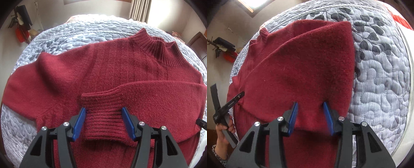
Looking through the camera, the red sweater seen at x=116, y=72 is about 13.8 centimeters away.
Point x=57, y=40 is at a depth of 20.1 centimeters.
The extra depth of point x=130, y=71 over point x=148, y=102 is 2.5 centimeters.
